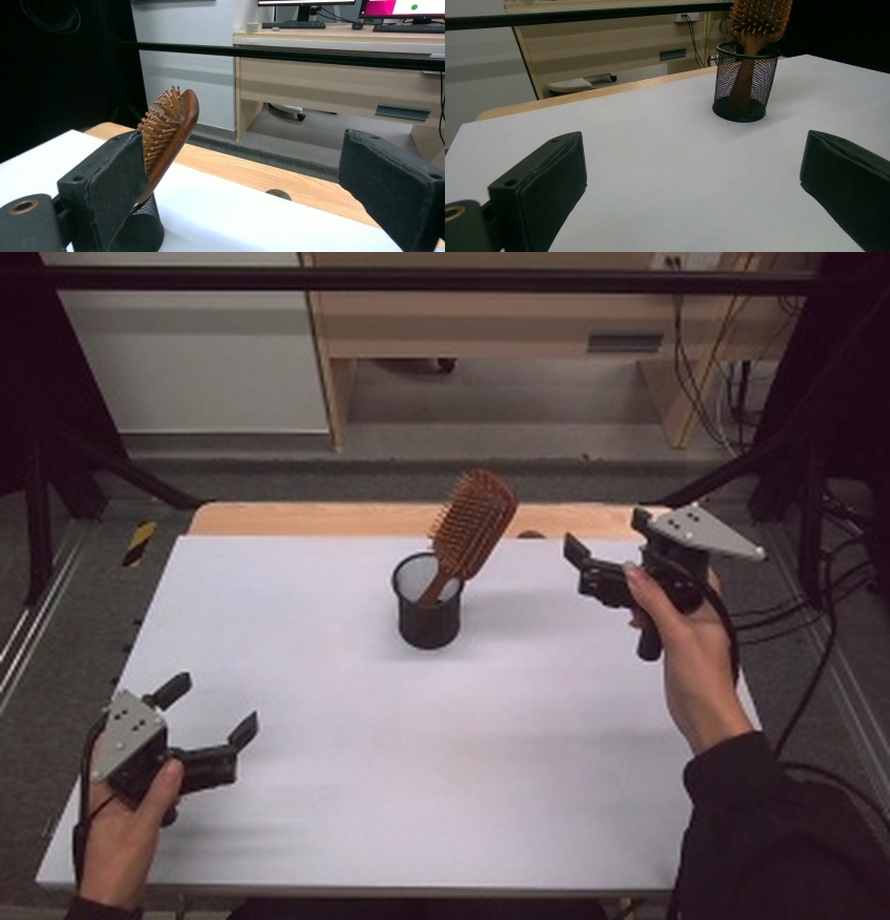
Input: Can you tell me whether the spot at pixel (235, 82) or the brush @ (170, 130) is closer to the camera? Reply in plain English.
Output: That's the brush @ (170, 130).
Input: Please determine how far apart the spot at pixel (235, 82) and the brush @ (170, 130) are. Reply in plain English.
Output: Looks like 4 feet.
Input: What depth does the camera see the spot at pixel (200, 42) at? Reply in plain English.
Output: 5 feet.
